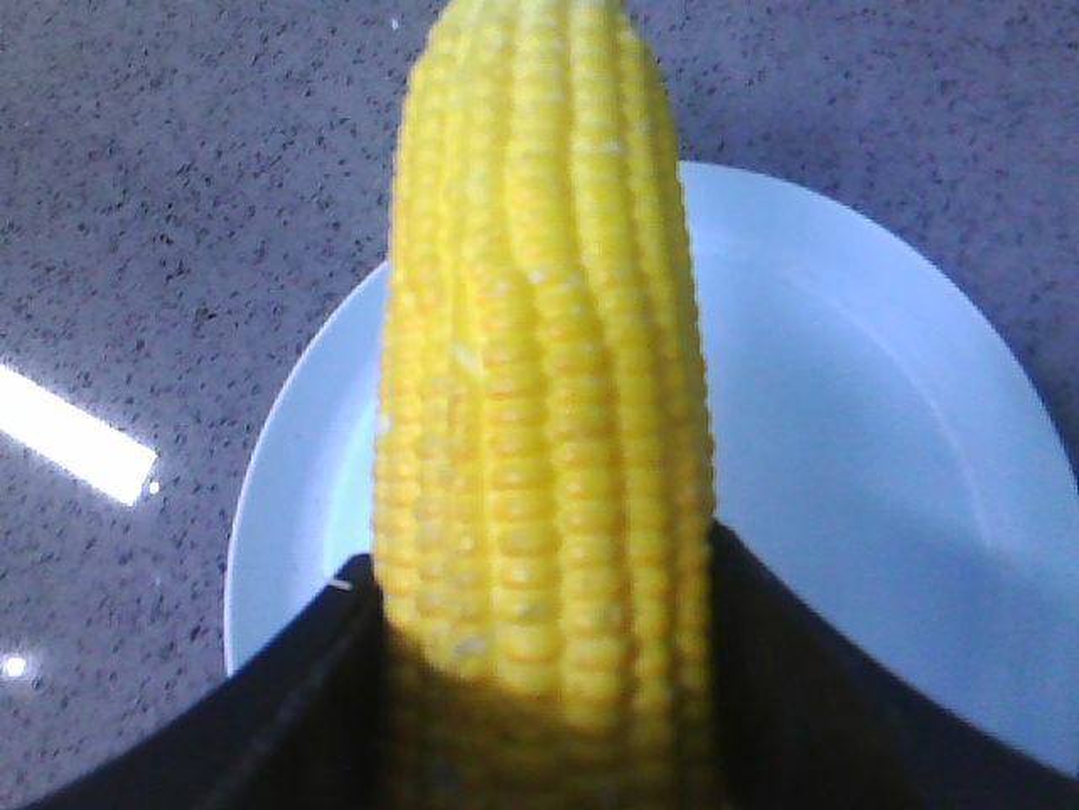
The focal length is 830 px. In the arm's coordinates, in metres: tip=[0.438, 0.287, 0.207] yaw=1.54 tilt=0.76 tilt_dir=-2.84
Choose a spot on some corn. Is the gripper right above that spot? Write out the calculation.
Corn: at (540, 388)
Spot straight below the gripper: (555, 613)
Offset right in the picture ≈ 0.009 m
Offset up in the picture ≈ 0.020 m
Picture right, in the arm's axes = (cos(yaw), sin(yaw)) = (cos(1.54), sin(1.54)) = (0.031, 1.000)
Picture up, in the arm's axes = (-sin(yaw), cos(yaw)) = (-1.000, 0.031)
Move = offset right × picture right + offset up × picture up = 0.009 × (0.031, 1.000) + 0.020 × (-1.000, 0.031) = (-0.020, 0.010) m
New position = tip + move = (0.438, 0.287) + (-0.020, 0.010) = (0.418, 0.297) m
Distance to move = √((-0.020)² + 0.010²) = 0.022 m
Lined up (within 0.02 m)? 0.022 ≥ 0.02, so no
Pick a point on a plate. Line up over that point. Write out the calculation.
Plate: at (877, 458)
Spot straight below the gripper: (555, 613)
Offset right in the picture ≈ 0.051 m
Offset up in the picture ≈ 0.037 m
Picture right, in the arm's axes = (cos(yaw), sin(yaw)) = (cos(1.54), sin(1.54)) = (0.031, 1.000)
Picture up, in the arm's axes = (-sin(yaw), cos(yaw)) = (-1.000, 0.031)
Move = offset right × picture right + offset up × picture up = 0.051 × (0.031, 1.000) + 0.037 × (-1.000, 0.031) = (-0.035, 0.052) m
New position = tip + move = (0.438, 0.287) + (-0.035, 0.052) = (0.403, 0.339) m
Distance to move = √((-0.035)² + 0.052²) = 0.063 m
Lined up before the move (within 0.02 m)? 0.063 ≥ 0.02, so no
